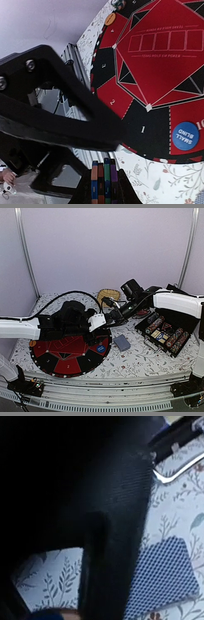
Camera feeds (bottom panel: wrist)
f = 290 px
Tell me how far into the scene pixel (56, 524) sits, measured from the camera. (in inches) 2.7 inches
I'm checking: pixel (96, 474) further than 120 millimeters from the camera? nope
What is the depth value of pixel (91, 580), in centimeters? 7.2 centimeters
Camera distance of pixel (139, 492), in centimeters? 7.0 centimeters
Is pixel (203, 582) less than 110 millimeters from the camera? nope
